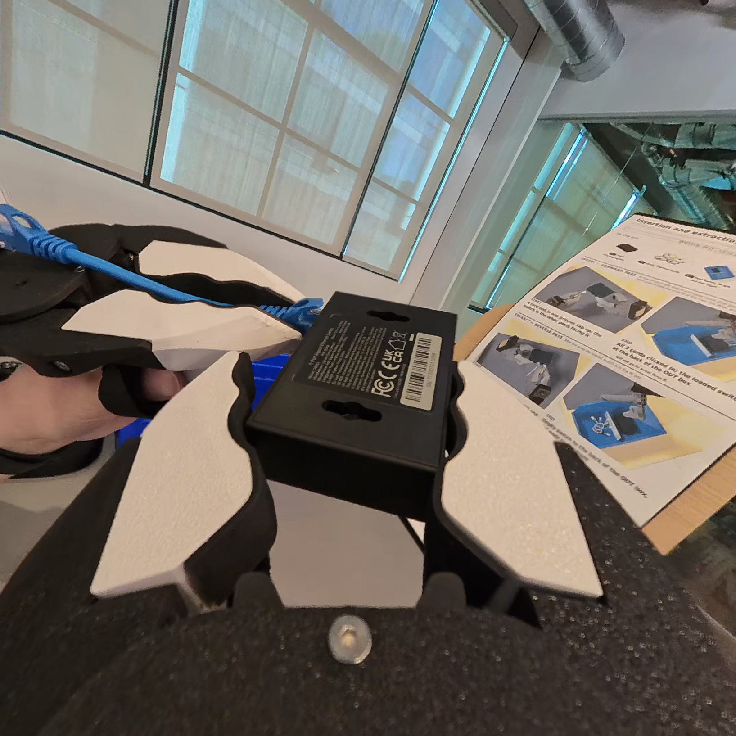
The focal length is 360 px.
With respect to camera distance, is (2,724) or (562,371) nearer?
(2,724)

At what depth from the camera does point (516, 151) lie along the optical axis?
3.16 m

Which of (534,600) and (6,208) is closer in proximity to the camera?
(534,600)

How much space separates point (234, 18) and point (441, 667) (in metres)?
3.19

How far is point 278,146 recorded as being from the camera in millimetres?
2704

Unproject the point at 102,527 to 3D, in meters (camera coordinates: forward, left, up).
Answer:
(0.062, 0.048, -0.029)

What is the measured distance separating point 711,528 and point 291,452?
15.387ft

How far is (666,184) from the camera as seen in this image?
13.356 ft

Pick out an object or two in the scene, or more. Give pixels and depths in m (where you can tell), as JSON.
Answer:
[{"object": "cord", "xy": [108, 268]}, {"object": "switch", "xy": [369, 376], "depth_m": 0.113}]

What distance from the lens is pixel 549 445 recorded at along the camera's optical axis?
0.09m

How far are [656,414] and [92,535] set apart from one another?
46.9 centimetres

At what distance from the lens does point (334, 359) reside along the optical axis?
118 millimetres

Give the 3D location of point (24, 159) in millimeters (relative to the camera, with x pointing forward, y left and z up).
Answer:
(2024, 1942, 1164)

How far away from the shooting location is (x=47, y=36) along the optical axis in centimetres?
192.7

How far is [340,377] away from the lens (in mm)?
110

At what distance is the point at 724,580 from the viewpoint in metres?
2.49

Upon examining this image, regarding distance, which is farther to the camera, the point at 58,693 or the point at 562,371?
the point at 562,371
